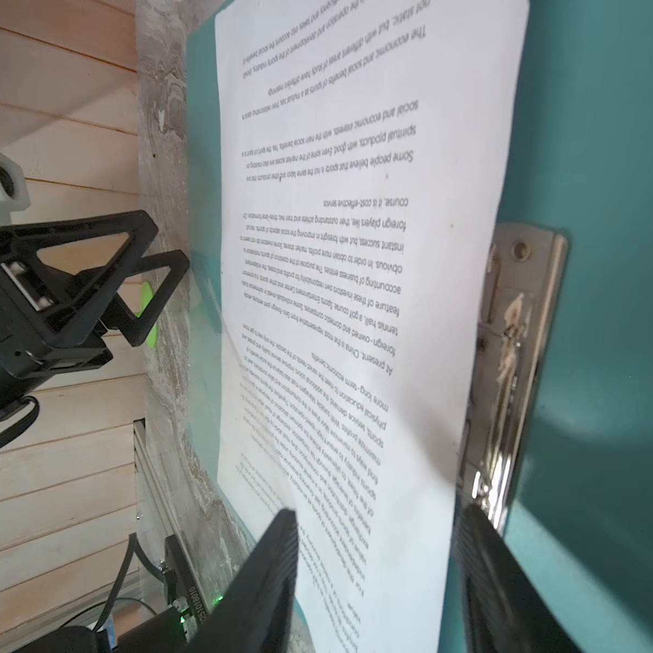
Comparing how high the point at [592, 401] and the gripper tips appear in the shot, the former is higher.
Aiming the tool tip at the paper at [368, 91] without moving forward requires 0.1 cm to the right and 9.7 cm up.
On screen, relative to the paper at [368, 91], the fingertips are lower.
